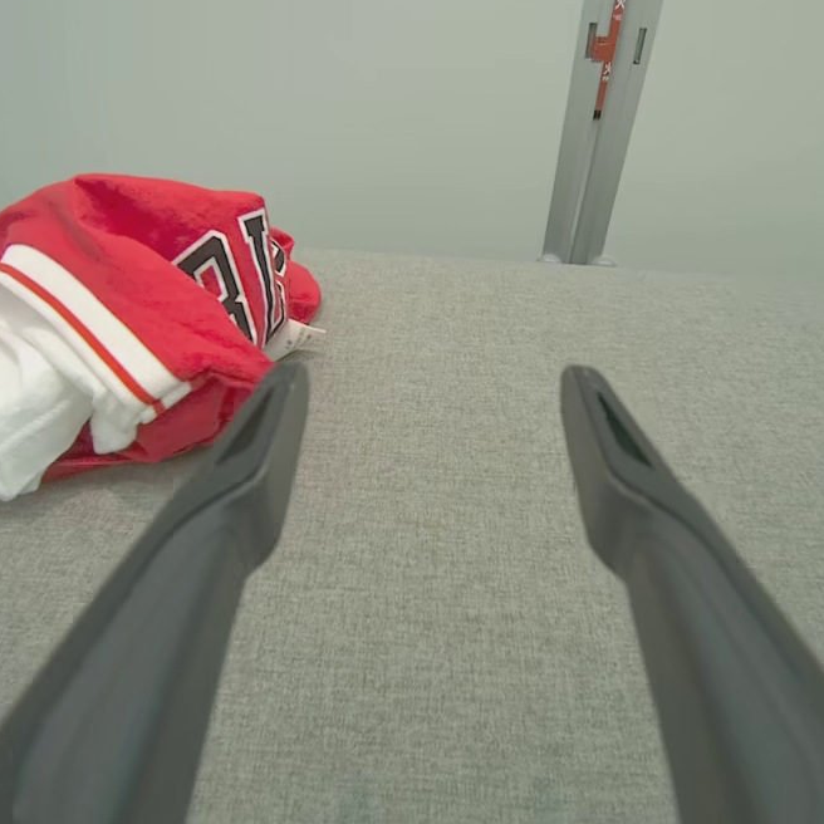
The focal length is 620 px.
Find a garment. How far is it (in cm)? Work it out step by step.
Position in the image: (132, 294)
Endpoints: (71, 180), (143, 461)
Apparent size = √((143 − 71)² + (461 − 180)²) = 290 px
True size ≈ 10.9 cm
Distance = focal length × true size / apparent size = 620 × 10.9 / 290 = 23.3 cm
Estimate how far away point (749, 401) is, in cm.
30.0
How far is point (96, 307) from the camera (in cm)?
21.6
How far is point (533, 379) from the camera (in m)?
0.309
